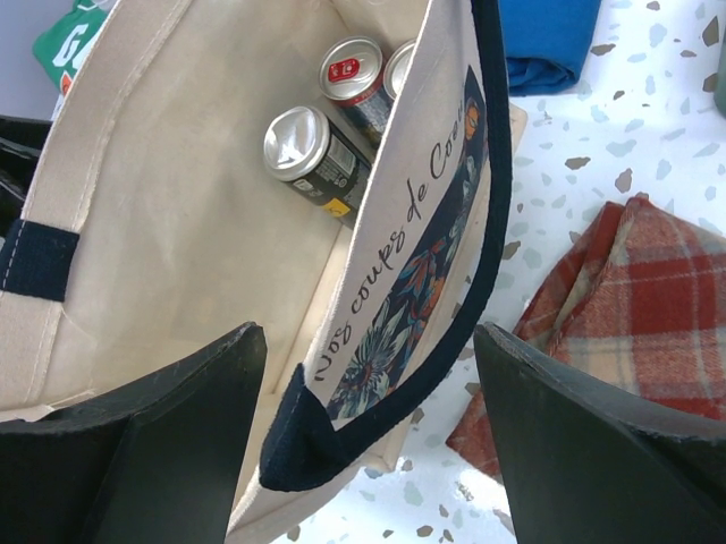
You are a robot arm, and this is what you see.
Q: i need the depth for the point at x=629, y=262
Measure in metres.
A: Along the camera's viewing axis, the point at x=629, y=262 is 0.298 metres out.
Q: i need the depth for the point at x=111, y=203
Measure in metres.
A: Along the camera's viewing axis, the point at x=111, y=203 is 0.257 metres out.
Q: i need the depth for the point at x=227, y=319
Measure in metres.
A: Along the camera's viewing axis, the point at x=227, y=319 is 0.355 metres out.
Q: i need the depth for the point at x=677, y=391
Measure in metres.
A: Along the camera's viewing axis, the point at x=677, y=391 is 0.294 metres out.
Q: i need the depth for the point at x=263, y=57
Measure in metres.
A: Along the camera's viewing axis, the point at x=263, y=57 is 0.307 metres out.
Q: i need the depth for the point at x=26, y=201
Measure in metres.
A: Along the camera's viewing axis, the point at x=26, y=201 is 0.224 metres out.
